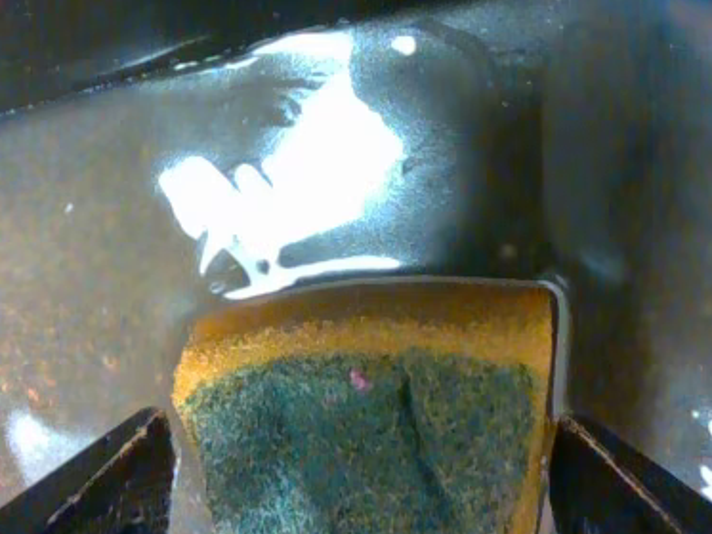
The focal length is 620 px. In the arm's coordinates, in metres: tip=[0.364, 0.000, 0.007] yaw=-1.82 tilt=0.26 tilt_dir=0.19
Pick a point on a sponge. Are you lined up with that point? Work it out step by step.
Sponge: at (361, 390)
Going straight down, the gripper lands at: (357, 444)
Gap right in the image ≈ 0.001 m
Gap up in the image ≈ 0.014 m
Image right, in the arm's axes = (cos(yaw), sin(yaw)) = (cos(-1.82), sin(-1.82)) = (-0.247, -0.969)
Image up, in the arm's axes = (-sin(yaw), cos(yaw)) = (0.969, -0.247)
Move = gap right × image right + gap up × image up = 0.001 × (-0.247, -0.969) + 0.014 × (0.969, -0.247) = (0.013, -0.004) m
Goal = tip + move = (0.364, 0.000) + (0.013, -0.004) = (0.377, -0.004) m
Distance to move = √(0.013² + (-0.004)²) = 0.014 m
Lined up (within 0.02 m)? 0.014 < 0.02, so yes
